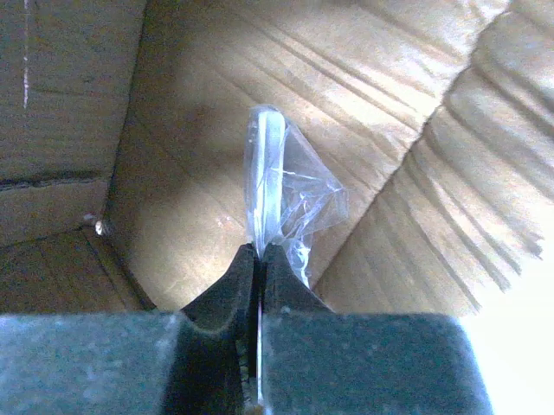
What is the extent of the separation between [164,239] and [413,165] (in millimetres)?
200

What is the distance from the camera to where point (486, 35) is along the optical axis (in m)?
0.152

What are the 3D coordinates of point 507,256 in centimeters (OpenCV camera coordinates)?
(10.9, 2.2, 16.0)

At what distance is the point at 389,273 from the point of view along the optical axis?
19.0cm

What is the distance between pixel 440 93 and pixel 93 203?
31.8cm

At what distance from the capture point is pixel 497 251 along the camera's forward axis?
16.2 cm

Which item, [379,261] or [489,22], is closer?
[489,22]

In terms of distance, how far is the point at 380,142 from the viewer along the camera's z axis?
0.596 feet

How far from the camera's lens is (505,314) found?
16.5 centimetres

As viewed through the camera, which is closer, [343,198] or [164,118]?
[343,198]

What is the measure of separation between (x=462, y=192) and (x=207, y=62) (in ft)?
0.587

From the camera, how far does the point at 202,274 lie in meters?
0.262

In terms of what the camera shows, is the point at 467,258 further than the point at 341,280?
No

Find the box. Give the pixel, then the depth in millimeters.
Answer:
(191, 104), 242 millimeters

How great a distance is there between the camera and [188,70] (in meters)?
0.239

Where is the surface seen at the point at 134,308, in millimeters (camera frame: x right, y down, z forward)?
(-135, 92, 314)

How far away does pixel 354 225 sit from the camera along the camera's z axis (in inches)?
7.72
